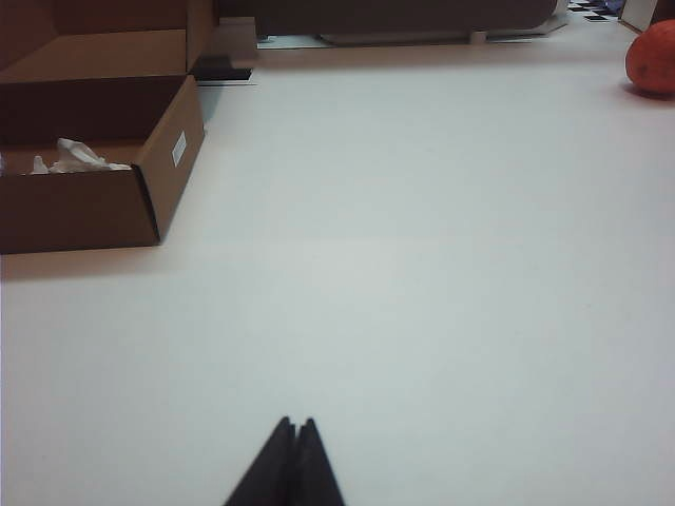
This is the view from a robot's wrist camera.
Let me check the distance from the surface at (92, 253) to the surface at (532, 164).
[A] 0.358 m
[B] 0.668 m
[A] 0.358 m
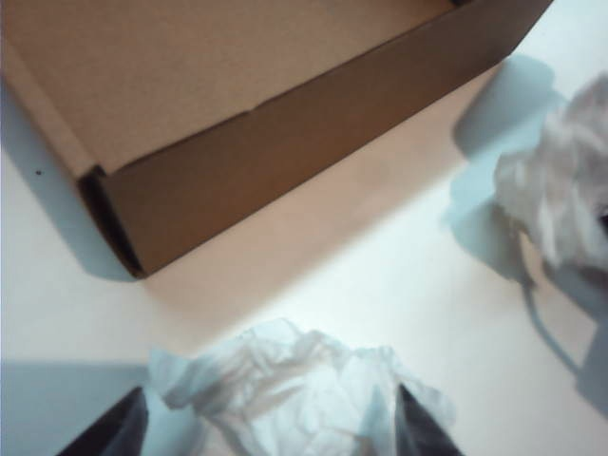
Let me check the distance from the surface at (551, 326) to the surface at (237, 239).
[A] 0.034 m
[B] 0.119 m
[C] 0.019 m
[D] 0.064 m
[B] 0.119 m
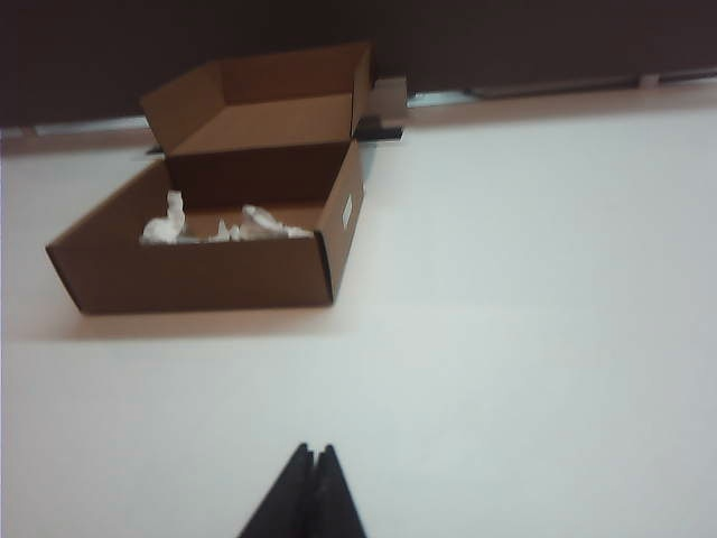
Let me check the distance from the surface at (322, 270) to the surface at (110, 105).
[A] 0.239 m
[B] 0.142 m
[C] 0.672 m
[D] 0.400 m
[C] 0.672 m
